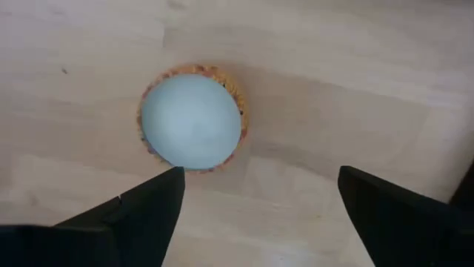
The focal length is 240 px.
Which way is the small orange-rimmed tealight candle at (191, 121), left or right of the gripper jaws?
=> Left.
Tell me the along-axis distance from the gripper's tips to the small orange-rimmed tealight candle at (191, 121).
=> Around 30 millimeters.
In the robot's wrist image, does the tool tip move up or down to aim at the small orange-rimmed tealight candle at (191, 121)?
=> Up.
